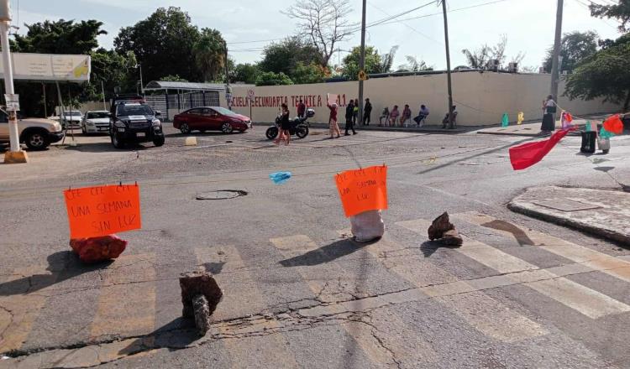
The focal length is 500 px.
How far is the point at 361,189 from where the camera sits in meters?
6.28

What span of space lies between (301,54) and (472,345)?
202ft

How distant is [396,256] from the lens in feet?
18.9

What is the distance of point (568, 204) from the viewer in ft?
26.5

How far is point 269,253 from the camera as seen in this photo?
5.86 m

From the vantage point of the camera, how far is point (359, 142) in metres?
20.3

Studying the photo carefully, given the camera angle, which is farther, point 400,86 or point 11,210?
point 400,86

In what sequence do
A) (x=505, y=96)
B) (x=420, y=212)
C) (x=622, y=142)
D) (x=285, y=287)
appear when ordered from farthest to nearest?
1. (x=505, y=96)
2. (x=622, y=142)
3. (x=420, y=212)
4. (x=285, y=287)

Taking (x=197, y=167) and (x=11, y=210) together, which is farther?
(x=197, y=167)

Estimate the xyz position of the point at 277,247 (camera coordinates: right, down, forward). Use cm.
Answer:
(-46, 77, 608)

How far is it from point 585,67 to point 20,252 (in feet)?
102

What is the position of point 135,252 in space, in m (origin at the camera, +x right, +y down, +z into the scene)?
(-2.15, 0.81, 5.97)

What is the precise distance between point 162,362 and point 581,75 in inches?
1233

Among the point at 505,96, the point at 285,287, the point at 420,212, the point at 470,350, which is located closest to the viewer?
the point at 470,350

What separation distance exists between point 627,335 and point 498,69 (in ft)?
93.4

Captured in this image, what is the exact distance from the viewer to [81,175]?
12711 millimetres

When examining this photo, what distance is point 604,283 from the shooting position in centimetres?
491

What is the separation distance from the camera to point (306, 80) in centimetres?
5203

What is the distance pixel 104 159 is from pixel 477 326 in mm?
14781

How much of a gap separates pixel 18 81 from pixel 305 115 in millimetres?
16067

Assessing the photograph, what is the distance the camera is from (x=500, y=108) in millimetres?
29109

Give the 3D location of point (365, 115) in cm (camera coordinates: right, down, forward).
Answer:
(319, -435, 3125)

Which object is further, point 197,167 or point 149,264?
point 197,167
